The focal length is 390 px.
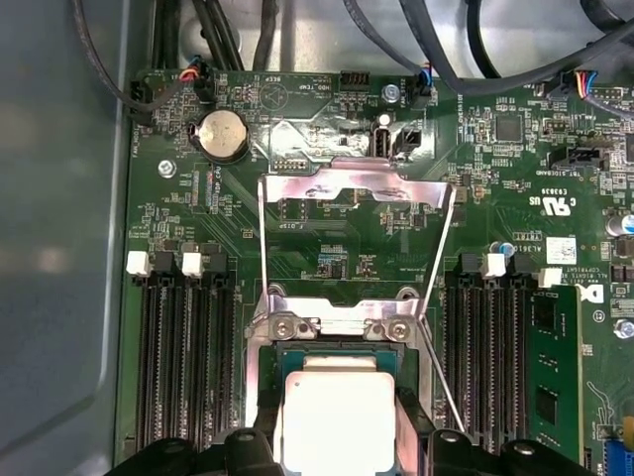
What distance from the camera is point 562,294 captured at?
0.140 m

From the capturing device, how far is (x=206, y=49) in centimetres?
18.4

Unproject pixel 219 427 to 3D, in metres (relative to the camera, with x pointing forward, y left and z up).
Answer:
(0.157, 0.038, -0.075)

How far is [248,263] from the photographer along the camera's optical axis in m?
0.163

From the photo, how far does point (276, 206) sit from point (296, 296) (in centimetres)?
3.8

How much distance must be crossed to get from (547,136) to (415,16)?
8.8 centimetres

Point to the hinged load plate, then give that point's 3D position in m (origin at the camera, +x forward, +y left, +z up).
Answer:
(357,189), at (0.166, -0.018, 0.022)

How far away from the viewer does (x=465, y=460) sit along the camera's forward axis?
95mm

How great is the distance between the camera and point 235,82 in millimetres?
169

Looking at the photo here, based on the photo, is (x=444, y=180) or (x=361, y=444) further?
(x=444, y=180)

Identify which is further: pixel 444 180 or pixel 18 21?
pixel 444 180

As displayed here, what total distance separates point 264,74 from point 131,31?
0.194 ft

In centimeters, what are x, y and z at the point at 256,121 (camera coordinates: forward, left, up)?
(16.8, 2.5, 5.1)

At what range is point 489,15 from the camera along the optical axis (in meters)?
0.188

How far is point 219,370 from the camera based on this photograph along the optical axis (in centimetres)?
15.8

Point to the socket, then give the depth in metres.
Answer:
(338,349), 0.155 metres

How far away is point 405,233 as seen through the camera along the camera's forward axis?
0.543ft

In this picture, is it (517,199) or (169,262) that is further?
(517,199)

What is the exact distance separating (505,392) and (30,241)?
0.582 feet
